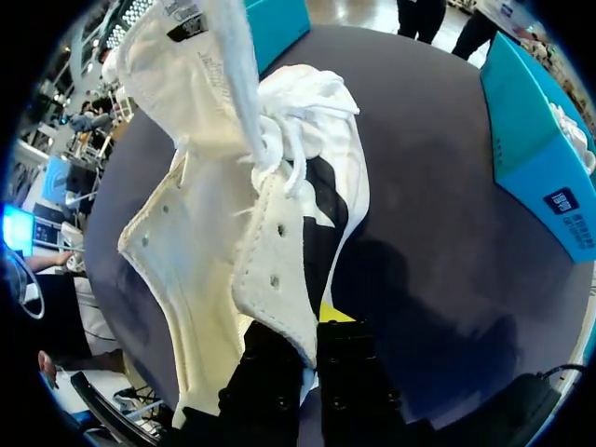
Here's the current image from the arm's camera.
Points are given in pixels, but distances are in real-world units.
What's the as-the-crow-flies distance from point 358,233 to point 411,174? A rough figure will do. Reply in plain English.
It comes to 9 cm.
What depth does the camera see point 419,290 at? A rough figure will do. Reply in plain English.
It's about 18 cm away.
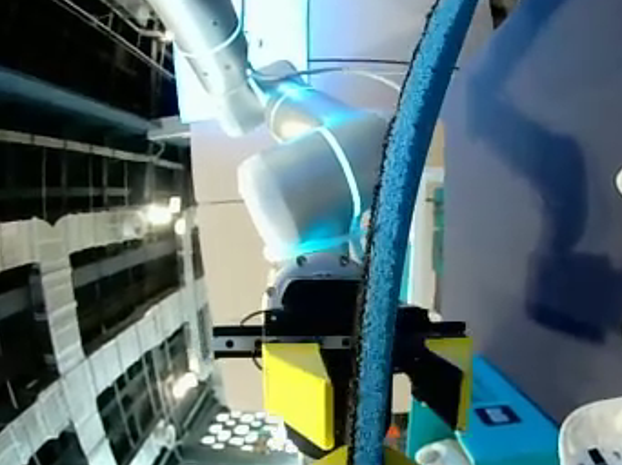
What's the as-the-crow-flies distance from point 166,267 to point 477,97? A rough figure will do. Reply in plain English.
It comes to 693 cm.
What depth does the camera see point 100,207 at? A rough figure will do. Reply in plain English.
It's about 517 cm away.
